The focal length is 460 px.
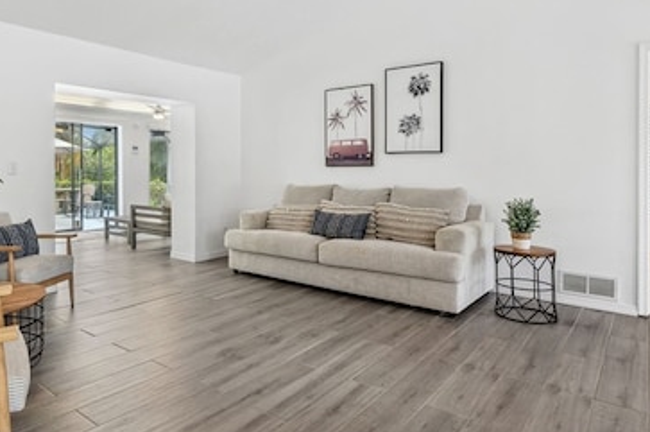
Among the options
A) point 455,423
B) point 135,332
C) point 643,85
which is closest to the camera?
point 455,423

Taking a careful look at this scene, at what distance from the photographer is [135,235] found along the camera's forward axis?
6.65 m

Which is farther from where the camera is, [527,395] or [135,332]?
[135,332]

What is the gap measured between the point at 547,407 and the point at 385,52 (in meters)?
3.66

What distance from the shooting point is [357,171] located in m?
5.30

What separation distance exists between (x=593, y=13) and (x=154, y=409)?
4355 millimetres

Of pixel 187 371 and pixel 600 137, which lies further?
pixel 600 137

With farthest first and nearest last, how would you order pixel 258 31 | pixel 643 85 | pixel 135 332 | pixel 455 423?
pixel 258 31 > pixel 643 85 > pixel 135 332 > pixel 455 423

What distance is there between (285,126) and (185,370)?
375 cm

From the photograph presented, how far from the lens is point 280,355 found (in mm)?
2934

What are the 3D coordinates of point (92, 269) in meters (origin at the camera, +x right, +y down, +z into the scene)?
(-2.72, 0.62, 5.00)

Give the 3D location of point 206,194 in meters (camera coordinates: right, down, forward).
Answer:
(-1.57, -0.29, 5.76)

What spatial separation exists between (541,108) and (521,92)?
0.72ft

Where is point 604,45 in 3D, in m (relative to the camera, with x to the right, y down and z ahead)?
(2.21, -1.41, 3.99)

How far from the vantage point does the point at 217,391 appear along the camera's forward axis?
95.5 inches

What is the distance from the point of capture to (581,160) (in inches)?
164

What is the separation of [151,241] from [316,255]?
13.1ft

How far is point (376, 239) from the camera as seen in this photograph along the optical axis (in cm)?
454

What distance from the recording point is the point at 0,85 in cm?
359

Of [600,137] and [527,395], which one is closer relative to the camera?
[527,395]

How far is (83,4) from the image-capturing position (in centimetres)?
358

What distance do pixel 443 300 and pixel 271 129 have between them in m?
3.17

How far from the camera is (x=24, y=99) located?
3.77 meters
